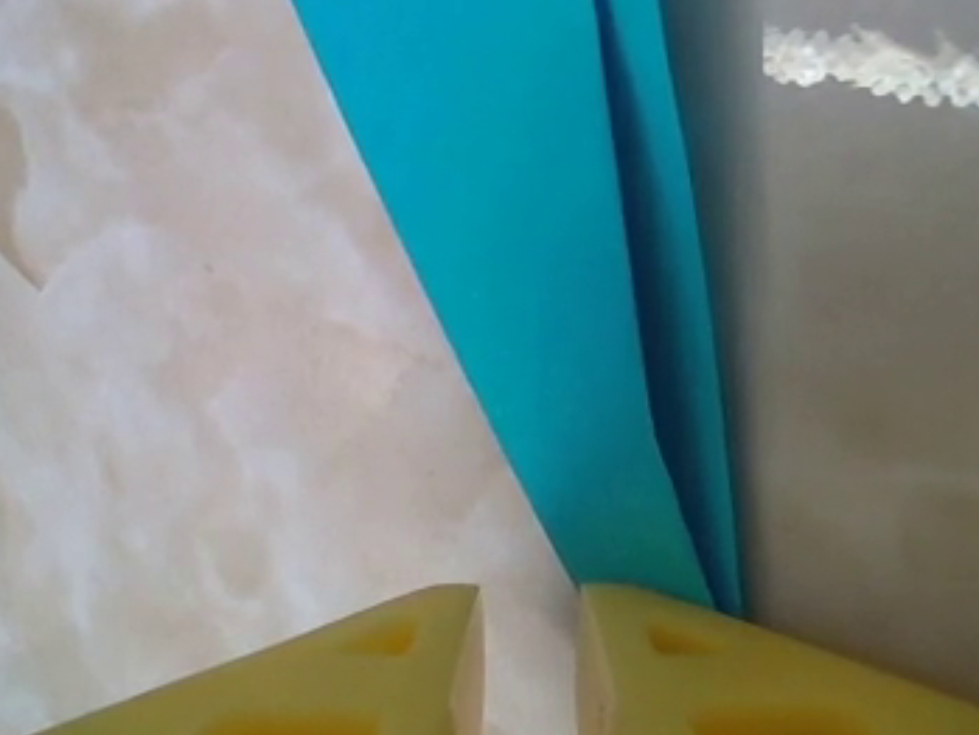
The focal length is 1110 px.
Let me know the depth of the paper seen at <450, 12>. (Unit: cm)
8.7
Determine the left-right offset of the paper seen at <450, 12> from the fingertips. (Unit: cm) Use signs: + is right.
-0.7
Identify whether the end effector should move up or down in the wrist image to point at the paper seen at <450, 12>.
up
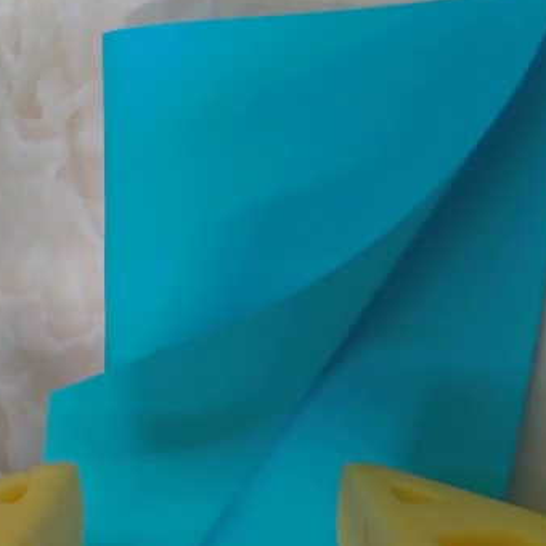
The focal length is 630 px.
Let me know the depth of the curled paper seen at <336, 233>. (Unit: cm)
10.4
Determine the left-right offset of the curled paper seen at <336, 233> from the fingertips. (Unit: cm) Count right as positive.
+2.1
Identify whether the end effector should move up or down in the wrist image to point at the curled paper seen at <336, 233>.
up
